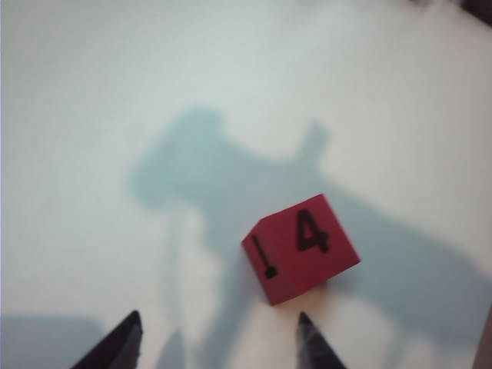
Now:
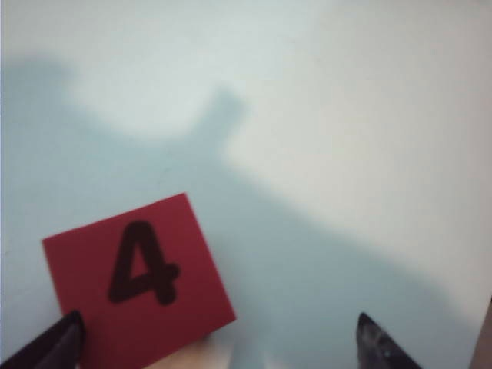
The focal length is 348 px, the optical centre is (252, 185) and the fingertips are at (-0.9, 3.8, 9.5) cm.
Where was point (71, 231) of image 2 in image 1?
[273, 214]
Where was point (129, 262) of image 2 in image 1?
[302, 230]
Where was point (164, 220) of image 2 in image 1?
[315, 209]
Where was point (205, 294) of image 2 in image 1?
[343, 248]
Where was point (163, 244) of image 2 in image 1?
[317, 222]
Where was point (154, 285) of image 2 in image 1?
[317, 242]
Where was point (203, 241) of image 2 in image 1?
[336, 220]
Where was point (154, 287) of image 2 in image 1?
[317, 244]
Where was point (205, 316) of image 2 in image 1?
[345, 259]
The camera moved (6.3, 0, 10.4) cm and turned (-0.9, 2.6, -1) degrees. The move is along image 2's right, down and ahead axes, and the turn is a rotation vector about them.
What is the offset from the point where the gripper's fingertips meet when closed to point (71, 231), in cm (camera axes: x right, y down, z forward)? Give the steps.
Same point in image 1: (273, 214)
Lens distortion: small
Corrected for the turn = (273, 214) rotated by (0.9, -2.6, 1) degrees = (257, 209)
Shift in x = 257 - 71 = 186 px
Pixels from centre = 257 - 252 = 5 px
Depth = (focal length × move right - pixels from centre × move ahead) / shift = (348 × 6.3 - 5 × 10.4) / 186 = (2192.4 - 52) / 186 = 2140.4 / 186 = 11.5 cm
Right of the camera = (x - centre x) × depth / focal length = (71 - 252) × 11.5 / 348 = -6.0 cm
Down from the camera = (y - centre y) × depth / focal length = (231 - 185) × 11.5 / 348 = 1.5 cm
Offset = (right, down, depth) - fingertips = (-6.0, 1.5, 11.5) - (-0.9, 3.8, 9.5) = (-5.1, -2.3, 2.0) cm
Between the fingers? no
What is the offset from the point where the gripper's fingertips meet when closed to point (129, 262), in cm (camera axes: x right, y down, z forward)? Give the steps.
Same point in image 1: (302, 230)
Lens distortion: small
Corrected for the turn = (302, 230) rotated by (0.9, -2.6, 1) degrees = (285, 225)
Shift in x = 285 - 129 = 156 px
Pixels from centre = 285 - 252 = 33 px
Depth = (focal length × move right - pixels from centre × move ahead) / shift = (348 × 6.3 - 33 × 10.4) / 156 = (2192.4 - 343.2) / 156 = 1849.2 / 156 = 11.9 cm
Right of the camera = (x - centre x) × depth / focal length = (129 - 252) × 11.9 / 348 = -4.2 cm
Down from the camera = (y - centre y) × depth / focal length = (262 - 185) × 11.9 / 348 = 2.6 cm
Offset = (right, down, depth) - fingertips = (-4.2, 2.6, 11.9) - (-0.9, 3.8, 9.5) = (-3.3, -1.2, 2.4) cm
Between the fingers? no
